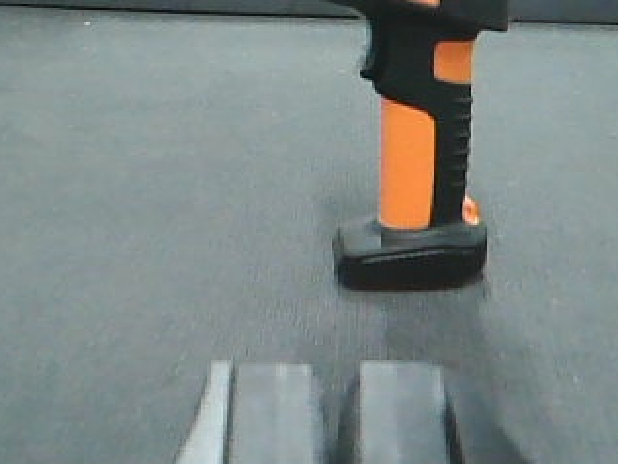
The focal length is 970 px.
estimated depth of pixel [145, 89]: 799 millimetres
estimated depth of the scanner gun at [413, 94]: 450 millimetres
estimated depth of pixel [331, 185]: 614 millimetres
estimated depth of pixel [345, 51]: 904 millimetres
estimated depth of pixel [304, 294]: 486 millimetres
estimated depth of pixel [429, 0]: 409 millimetres
